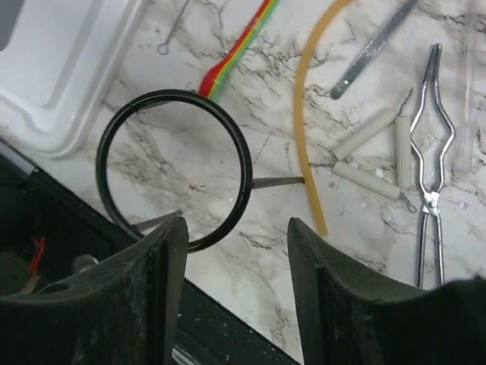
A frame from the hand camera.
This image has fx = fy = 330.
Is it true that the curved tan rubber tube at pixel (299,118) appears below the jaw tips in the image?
no
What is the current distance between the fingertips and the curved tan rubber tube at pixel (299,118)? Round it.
approx. 15cm
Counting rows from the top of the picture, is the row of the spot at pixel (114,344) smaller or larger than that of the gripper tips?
larger
